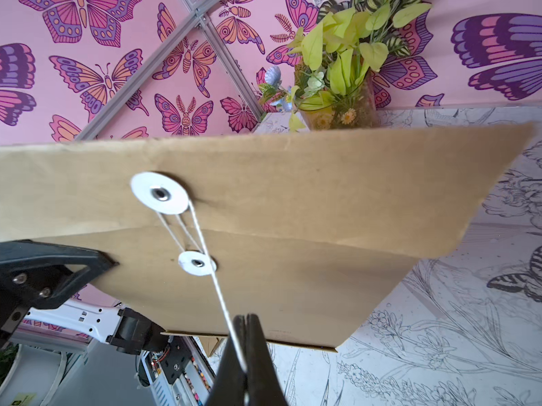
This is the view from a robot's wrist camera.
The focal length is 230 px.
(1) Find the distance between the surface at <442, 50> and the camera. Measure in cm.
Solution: 48.5 centimetres
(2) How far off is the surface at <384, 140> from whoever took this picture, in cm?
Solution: 6.8 centimetres
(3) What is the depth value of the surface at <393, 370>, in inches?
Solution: 14.0 inches
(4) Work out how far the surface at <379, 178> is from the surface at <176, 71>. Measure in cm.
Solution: 82.7 centimetres
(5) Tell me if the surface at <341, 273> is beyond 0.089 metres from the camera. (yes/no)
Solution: yes
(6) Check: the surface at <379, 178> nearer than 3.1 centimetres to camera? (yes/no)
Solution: no
